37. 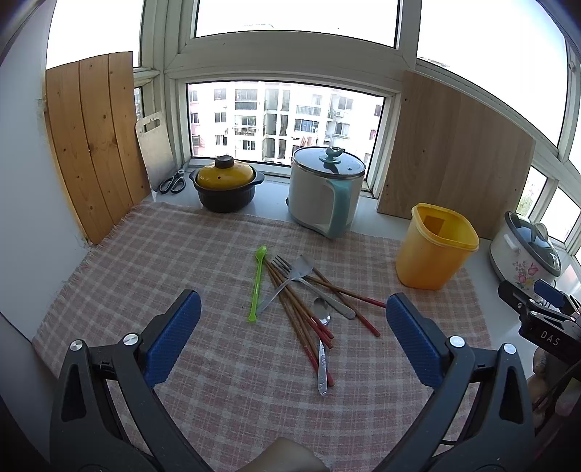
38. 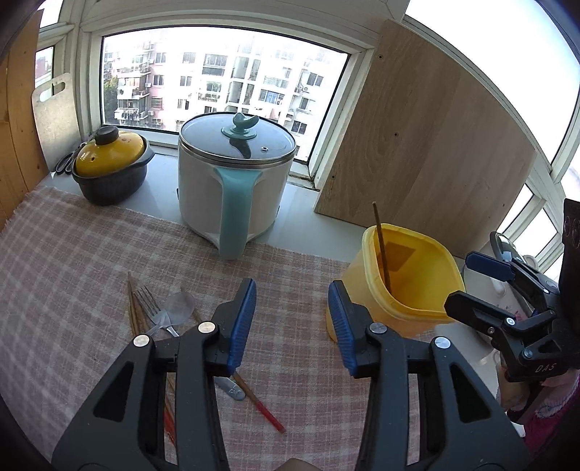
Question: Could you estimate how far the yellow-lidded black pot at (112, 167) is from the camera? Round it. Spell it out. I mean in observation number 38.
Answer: twenty-seven centimetres

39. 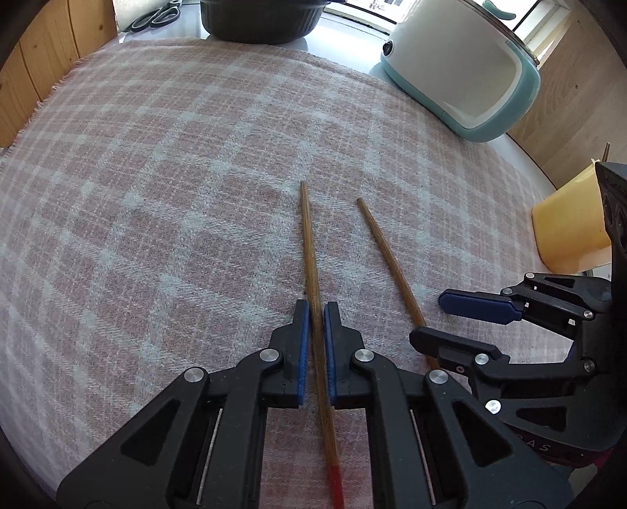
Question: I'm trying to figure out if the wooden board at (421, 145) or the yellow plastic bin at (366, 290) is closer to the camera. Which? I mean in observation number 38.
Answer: the yellow plastic bin

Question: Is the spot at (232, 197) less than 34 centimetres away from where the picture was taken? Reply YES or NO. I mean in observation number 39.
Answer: YES

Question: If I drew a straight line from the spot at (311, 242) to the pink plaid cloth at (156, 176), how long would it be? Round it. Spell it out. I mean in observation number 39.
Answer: eleven centimetres

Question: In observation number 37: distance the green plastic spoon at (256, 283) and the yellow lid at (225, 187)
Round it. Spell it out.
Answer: twenty-four centimetres

